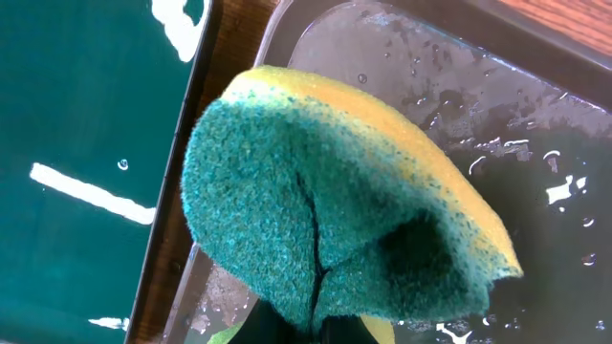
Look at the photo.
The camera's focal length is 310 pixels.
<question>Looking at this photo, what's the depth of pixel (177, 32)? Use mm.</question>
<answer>About 144 mm.</answer>
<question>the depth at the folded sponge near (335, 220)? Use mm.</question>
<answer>About 62 mm.</answer>
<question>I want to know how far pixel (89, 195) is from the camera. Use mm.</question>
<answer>About 170 mm.</answer>
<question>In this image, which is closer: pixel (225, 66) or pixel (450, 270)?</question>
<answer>Pixel (450, 270).</answer>
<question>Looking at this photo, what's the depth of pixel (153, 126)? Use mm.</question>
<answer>About 158 mm.</answer>
